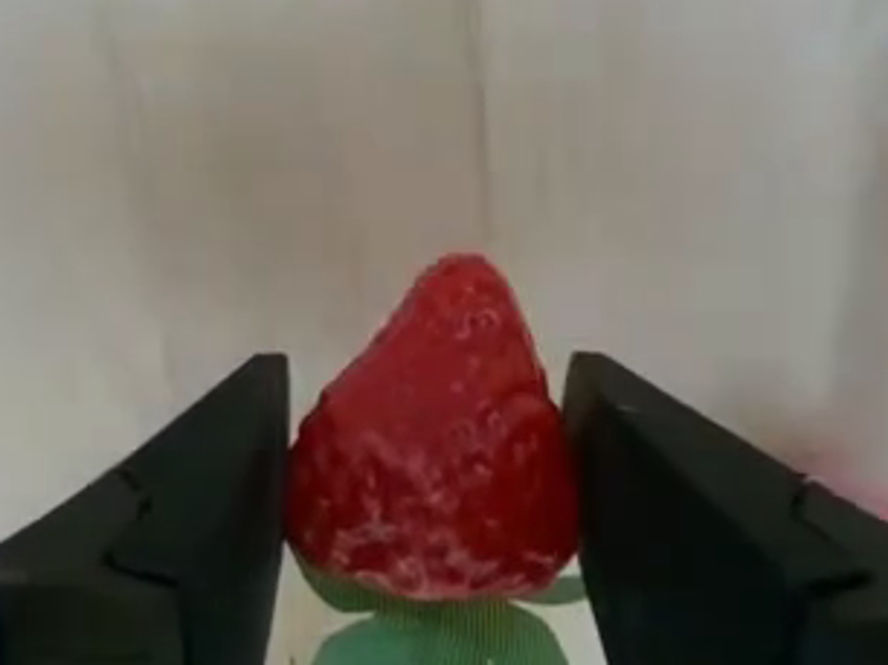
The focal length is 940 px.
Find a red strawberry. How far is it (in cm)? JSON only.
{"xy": [433, 495], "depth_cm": 8.3}
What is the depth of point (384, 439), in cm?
8.6
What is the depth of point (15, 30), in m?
0.117
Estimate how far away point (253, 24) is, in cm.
11.6
